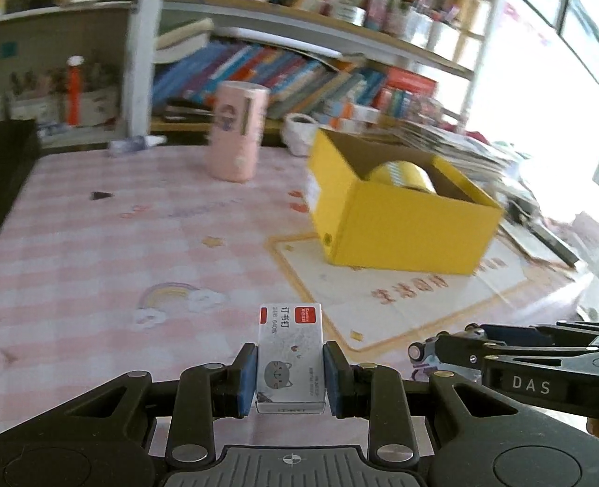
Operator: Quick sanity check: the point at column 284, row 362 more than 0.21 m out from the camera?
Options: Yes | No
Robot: No
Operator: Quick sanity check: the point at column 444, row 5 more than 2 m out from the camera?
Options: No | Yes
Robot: No
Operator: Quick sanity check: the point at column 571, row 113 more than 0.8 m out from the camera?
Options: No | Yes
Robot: Yes
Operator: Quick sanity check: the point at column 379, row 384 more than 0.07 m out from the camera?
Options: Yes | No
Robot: Yes
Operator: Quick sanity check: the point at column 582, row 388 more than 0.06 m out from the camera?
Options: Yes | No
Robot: Yes
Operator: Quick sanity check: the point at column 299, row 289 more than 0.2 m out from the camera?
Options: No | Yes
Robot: Yes
